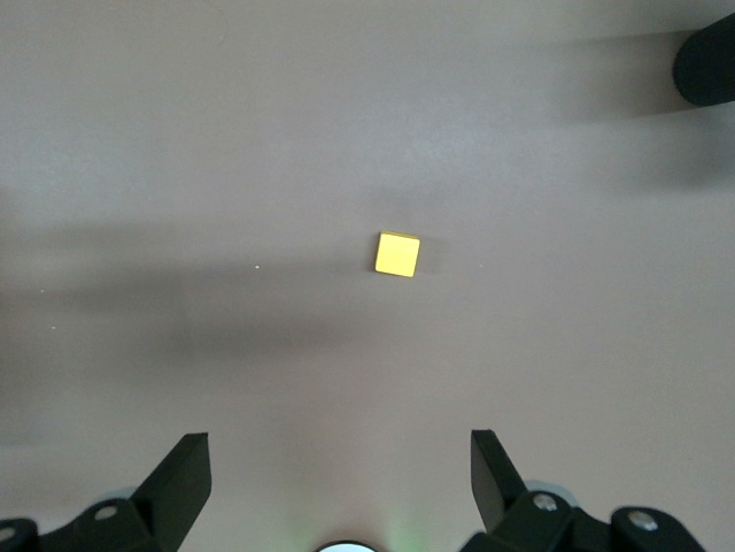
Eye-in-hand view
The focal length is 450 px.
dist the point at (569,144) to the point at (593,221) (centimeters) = 11.0
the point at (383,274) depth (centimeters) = 62.4
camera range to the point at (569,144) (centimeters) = 58.9
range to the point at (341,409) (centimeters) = 66.4
